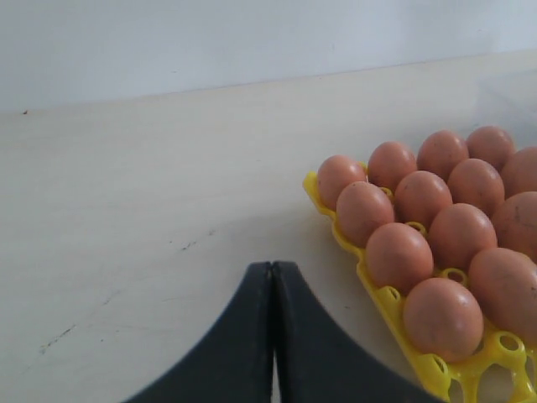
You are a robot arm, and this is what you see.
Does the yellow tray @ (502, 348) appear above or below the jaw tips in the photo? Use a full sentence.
In the photo, the yellow tray @ (502, 348) is below the jaw tips.
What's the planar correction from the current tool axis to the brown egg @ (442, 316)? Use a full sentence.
In the tool frame, pointing the fingers straight at the brown egg @ (442, 316) calls for a shift of 3.6 in to the right and 2.9 in down.
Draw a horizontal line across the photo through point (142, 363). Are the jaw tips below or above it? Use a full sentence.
In the photo, the jaw tips are above point (142, 363).
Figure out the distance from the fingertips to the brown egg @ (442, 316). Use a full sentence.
The brown egg @ (442, 316) sits 5.7 in from the gripper's fingertips.
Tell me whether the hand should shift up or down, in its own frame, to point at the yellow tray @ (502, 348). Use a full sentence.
For pointing at the yellow tray @ (502, 348), the required vertical shift in the end effector's frame is down.
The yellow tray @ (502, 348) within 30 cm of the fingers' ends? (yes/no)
Yes
